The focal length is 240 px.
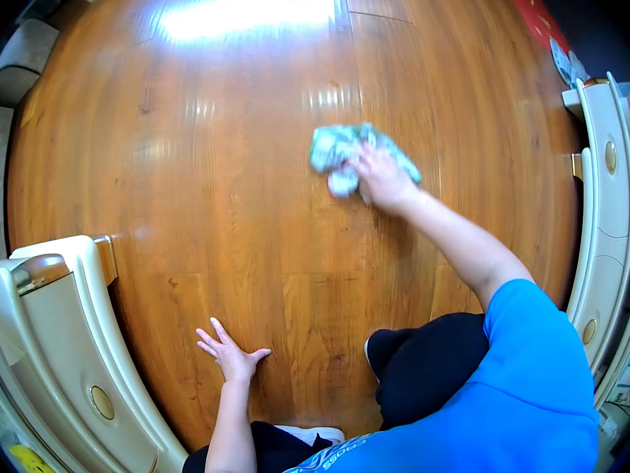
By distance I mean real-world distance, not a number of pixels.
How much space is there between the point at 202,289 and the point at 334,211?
1.026 feet

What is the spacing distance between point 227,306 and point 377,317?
1.063 ft

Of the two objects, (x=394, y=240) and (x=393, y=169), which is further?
(x=394, y=240)

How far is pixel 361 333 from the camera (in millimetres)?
500

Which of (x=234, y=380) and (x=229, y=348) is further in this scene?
(x=229, y=348)

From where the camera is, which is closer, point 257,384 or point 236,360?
point 236,360

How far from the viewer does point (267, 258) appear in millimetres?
459

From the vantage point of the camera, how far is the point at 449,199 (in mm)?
473

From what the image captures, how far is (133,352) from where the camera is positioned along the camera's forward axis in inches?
18.57

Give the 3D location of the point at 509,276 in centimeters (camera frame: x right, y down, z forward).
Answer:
(24.1, 4.7, 22.6)

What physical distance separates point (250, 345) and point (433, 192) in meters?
0.519

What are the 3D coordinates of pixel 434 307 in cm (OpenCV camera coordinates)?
(28.3, 16.5, 50.7)

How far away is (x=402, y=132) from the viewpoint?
43.9cm

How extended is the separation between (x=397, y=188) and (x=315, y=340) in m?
0.351

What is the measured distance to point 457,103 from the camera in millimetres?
440

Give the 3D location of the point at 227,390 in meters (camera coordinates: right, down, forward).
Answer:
(-0.162, 0.284, 0.361)

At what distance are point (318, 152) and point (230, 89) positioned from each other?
0.234 meters

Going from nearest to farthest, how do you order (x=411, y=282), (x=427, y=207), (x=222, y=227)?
1. (x=427, y=207)
2. (x=222, y=227)
3. (x=411, y=282)

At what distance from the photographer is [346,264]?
47.0 centimetres

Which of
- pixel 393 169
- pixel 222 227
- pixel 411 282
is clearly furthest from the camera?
pixel 411 282

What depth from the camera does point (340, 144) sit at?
0.410 m

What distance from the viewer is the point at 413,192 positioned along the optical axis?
0.373m

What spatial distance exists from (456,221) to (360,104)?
11.43 inches
